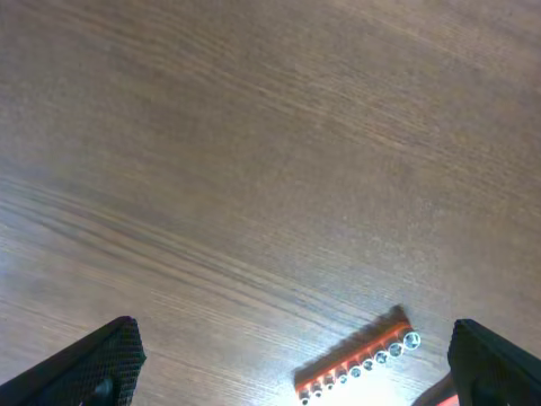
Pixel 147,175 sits 318 millimeters from the camera.
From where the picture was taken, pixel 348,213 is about 326 millimeters away.
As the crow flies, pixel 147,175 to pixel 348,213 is 179 millimeters.
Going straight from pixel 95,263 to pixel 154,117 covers 134 millimeters.
